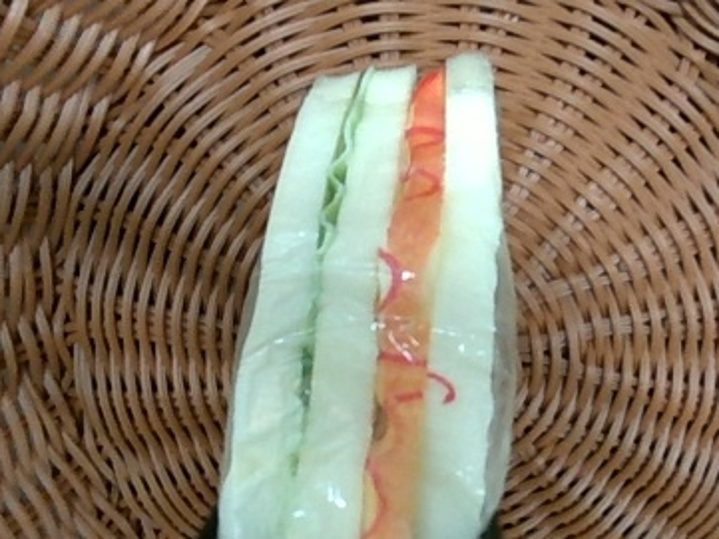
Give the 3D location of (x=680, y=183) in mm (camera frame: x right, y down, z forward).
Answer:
(88, -24, 208)

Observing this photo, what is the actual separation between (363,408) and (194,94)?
12.0 centimetres

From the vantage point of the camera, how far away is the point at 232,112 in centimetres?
22.1

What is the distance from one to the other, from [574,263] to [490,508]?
0.098 m

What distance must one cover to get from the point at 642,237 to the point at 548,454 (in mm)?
70

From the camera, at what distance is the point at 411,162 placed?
160mm

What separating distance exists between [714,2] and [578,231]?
68 mm

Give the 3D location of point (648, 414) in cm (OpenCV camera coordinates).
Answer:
(8.5, 4.3, 21.9)

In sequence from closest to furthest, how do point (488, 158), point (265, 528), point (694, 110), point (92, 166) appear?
point (265, 528)
point (488, 158)
point (694, 110)
point (92, 166)

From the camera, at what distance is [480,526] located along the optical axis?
0.441 ft

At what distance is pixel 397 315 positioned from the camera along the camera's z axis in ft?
0.475

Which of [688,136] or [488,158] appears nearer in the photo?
[488,158]

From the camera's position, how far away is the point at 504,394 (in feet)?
0.495

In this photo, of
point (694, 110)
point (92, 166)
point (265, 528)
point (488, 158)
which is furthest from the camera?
point (92, 166)

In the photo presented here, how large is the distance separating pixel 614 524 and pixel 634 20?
0.482 ft

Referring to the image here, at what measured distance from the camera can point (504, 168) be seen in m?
0.215

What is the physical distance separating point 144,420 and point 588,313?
13.6cm

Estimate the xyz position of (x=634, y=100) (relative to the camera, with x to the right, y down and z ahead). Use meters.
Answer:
(0.075, -0.046, 0.207)

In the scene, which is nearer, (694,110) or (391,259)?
(391,259)

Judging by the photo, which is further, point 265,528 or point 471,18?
point 471,18

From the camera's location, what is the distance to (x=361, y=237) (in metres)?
0.152

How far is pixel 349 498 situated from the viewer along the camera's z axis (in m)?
0.132

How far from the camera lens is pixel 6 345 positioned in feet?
0.737
